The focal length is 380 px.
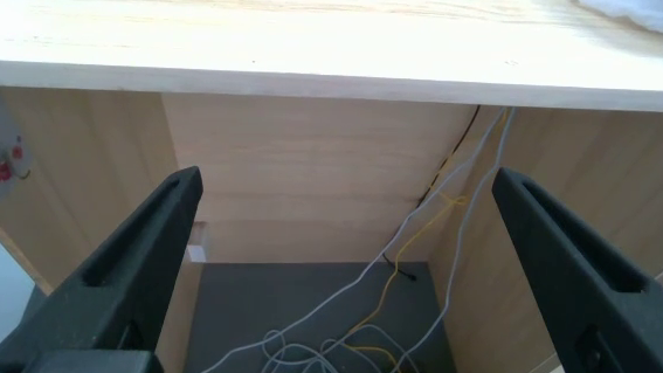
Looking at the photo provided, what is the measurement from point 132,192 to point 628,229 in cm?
72.4

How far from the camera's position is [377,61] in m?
0.27

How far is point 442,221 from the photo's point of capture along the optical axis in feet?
3.49

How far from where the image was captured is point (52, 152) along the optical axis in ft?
1.28

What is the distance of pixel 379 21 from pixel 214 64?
144mm

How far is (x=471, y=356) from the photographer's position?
93.9 centimetres

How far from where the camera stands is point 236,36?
10.67 inches

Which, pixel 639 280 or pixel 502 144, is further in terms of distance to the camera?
pixel 502 144

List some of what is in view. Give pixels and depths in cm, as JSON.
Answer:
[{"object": "counter", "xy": [323, 41], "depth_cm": 28.1}]

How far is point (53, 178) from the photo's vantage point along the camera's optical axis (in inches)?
15.47

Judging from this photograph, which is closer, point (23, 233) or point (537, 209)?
point (537, 209)

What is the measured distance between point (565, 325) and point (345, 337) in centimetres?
99.8

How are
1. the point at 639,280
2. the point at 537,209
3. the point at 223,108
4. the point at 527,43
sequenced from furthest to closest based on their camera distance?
the point at 223,108 > the point at 527,43 > the point at 537,209 > the point at 639,280

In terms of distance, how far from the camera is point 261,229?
1032 mm

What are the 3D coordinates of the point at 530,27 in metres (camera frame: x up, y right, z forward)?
(0.138, 0.173, 0.341)

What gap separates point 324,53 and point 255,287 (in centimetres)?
92.2

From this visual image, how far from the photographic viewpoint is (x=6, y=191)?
0.33m

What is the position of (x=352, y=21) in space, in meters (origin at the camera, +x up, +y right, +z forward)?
(0.132, 0.016, 0.311)
